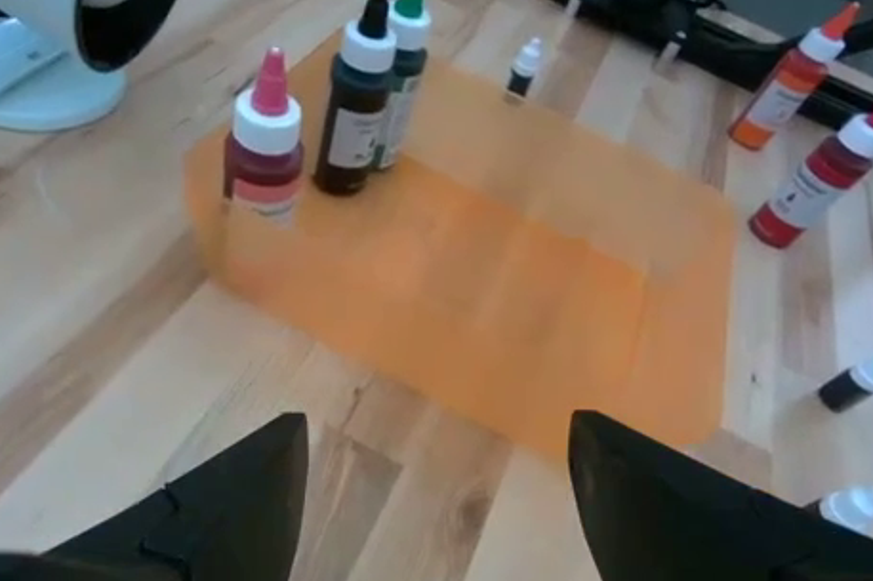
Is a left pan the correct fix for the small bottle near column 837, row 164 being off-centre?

No.

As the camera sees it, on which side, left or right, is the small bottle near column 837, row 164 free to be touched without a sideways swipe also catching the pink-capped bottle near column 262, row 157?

Right.

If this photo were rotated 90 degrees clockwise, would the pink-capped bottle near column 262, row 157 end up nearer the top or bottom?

Top.

